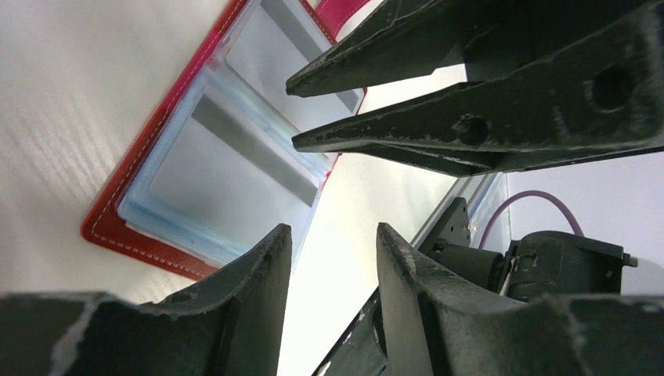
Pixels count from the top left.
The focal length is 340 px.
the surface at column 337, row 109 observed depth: 8.4 in
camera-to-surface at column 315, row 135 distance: 5.2 in
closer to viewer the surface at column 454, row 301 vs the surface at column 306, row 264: The surface at column 454, row 301
